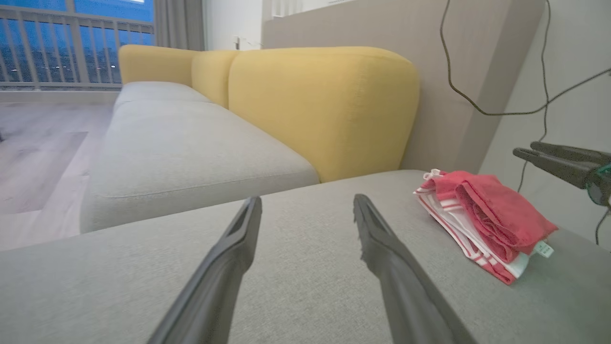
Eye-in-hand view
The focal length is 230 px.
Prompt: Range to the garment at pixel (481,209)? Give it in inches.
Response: Close to 12.7 in.

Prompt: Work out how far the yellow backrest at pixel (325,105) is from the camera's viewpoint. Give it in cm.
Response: That's 71.0 cm.

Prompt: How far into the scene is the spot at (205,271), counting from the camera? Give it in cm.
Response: 6.7 cm, roughly.

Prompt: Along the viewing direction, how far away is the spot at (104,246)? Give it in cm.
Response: Around 27.4 cm.

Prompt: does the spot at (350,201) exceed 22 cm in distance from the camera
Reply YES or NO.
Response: YES.

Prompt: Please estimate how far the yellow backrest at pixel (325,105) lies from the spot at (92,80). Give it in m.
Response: ~3.356 m

